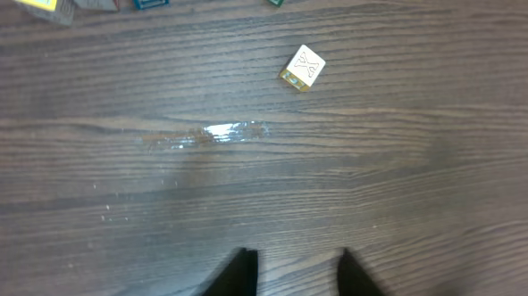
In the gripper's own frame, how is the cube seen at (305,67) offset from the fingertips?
Move 18 millimetres right, 30 millimetres up and 225 millimetres forward.
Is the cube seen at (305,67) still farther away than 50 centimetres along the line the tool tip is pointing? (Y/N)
N
